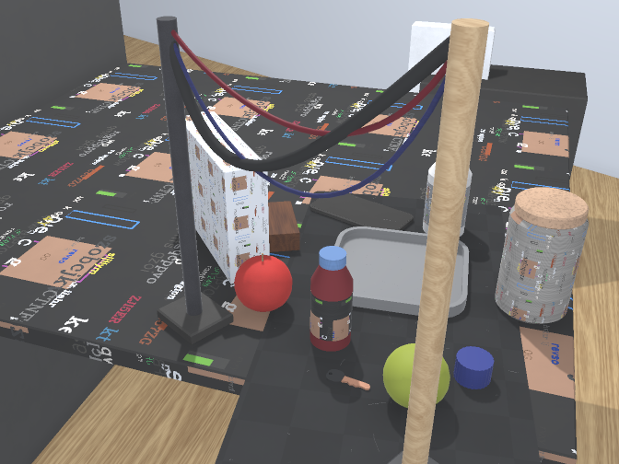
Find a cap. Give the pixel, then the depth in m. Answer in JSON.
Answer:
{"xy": [473, 367], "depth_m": 0.720}

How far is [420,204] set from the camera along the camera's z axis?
1.09m

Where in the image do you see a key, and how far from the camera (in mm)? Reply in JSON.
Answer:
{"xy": [341, 377], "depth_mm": 737}

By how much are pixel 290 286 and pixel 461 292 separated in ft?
0.74

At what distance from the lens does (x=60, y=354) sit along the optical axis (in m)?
1.70

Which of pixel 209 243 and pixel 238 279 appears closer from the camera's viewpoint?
pixel 238 279

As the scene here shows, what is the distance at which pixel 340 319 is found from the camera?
75.9 cm

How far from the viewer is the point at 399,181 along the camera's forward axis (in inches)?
45.91

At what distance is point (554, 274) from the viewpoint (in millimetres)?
784

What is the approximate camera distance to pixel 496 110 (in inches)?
58.03

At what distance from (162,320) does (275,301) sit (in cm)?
14.1

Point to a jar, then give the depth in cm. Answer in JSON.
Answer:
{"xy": [541, 254], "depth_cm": 77.4}

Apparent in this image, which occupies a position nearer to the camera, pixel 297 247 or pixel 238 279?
pixel 238 279

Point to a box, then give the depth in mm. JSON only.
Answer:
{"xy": [227, 200], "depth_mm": 833}

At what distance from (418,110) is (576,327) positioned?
1075mm

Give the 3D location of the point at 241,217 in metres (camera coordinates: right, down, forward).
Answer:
(-0.086, -0.018, 0.853)

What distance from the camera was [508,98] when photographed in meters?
2.03

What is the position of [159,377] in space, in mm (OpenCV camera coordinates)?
(-431, 417, 1933)

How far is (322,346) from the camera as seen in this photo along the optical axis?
0.78 m

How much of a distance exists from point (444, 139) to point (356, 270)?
493 millimetres

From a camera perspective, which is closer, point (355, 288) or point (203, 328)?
point (203, 328)
